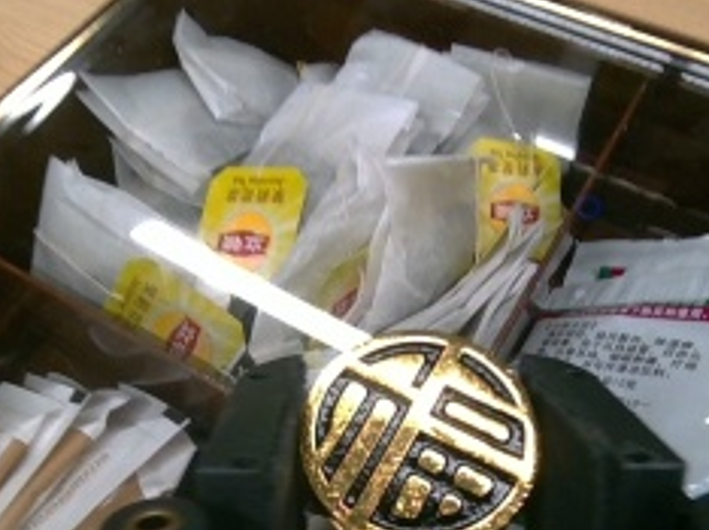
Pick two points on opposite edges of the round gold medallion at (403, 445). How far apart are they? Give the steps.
Real span ≈ 3.0 cm
Edge pixels: (304, 445), (534, 445)
Apparent span = 534 − 304 = 230 px
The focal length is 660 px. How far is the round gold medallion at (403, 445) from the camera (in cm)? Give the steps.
Depth = focal length × real span / apparent span = 660 × 3.0 / 230 = 8.6 cm
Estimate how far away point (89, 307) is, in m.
0.138
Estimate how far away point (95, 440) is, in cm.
14.3
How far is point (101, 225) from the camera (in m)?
0.152
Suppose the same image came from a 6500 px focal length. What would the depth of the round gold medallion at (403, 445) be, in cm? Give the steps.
Depth = focal length × real span / apparent span = 6500 × 3.0 / 230 = 84.8 cm
